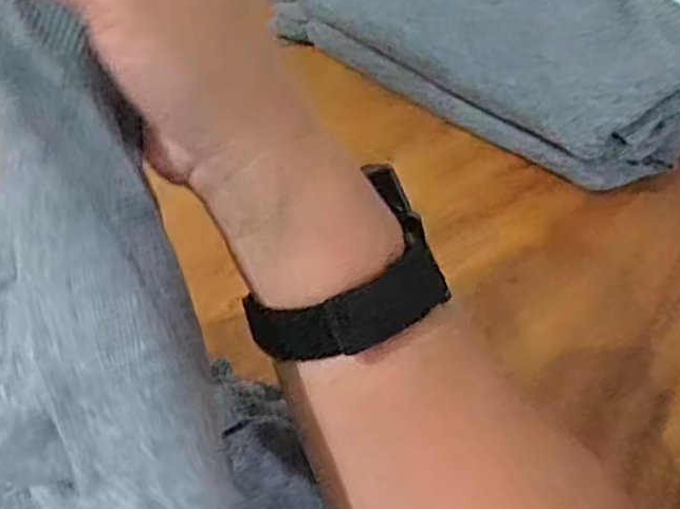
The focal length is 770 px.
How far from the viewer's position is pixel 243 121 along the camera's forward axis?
0.228 metres

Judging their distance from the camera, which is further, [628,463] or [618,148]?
[618,148]

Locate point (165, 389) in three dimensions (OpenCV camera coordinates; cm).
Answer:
(-5.0, 3.8, 22.1)

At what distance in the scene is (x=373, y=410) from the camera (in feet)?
0.852

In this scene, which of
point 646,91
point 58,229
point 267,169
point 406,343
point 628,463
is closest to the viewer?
point 58,229

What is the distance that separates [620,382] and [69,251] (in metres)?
0.316

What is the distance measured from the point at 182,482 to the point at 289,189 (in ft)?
0.299

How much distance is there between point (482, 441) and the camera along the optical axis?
26.5 cm

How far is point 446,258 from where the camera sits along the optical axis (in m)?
0.482

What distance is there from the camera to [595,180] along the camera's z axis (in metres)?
0.510

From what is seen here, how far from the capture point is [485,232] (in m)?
0.493

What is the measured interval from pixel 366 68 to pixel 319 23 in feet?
0.177

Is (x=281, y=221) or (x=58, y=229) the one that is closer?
(x=58, y=229)

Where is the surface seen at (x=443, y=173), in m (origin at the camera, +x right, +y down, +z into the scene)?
(0.070, -0.055, 0.515)

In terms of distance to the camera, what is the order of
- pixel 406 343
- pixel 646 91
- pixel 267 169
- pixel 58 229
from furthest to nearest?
pixel 646 91
pixel 406 343
pixel 267 169
pixel 58 229

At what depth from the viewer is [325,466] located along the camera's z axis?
0.274m

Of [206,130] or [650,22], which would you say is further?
[650,22]

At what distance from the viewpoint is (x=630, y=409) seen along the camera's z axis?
410 millimetres

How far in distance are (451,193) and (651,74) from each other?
0.489 ft

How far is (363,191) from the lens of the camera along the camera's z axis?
0.252 metres

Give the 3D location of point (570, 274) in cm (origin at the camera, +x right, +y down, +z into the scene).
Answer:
(14.5, 1.2, 48.0)

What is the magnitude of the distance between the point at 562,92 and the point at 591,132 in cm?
3.4

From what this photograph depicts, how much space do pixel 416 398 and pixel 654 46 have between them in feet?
1.186
